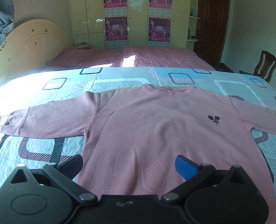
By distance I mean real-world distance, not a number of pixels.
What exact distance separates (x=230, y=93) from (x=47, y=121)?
0.721m

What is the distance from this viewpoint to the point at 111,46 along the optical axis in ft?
7.857

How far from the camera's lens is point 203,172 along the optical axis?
0.271 feet

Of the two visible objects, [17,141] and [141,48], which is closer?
[17,141]

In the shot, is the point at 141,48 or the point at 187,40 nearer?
the point at 141,48

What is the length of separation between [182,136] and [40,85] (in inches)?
25.10

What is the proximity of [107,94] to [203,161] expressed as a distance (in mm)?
367

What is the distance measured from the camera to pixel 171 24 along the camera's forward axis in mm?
2175

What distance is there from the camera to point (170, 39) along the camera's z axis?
2364mm

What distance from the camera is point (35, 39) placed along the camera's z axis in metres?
1.094

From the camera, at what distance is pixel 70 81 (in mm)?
577

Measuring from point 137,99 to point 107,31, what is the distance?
2.295 meters

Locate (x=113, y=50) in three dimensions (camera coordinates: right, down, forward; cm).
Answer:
(-33.9, -90.1, 190.0)

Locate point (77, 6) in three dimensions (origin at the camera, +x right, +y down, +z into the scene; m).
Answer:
(-1.004, -1.886, 1.806)

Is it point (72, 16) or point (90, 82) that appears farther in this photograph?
point (72, 16)

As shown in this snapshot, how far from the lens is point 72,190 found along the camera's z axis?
5.9cm

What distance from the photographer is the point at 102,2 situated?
6.005ft
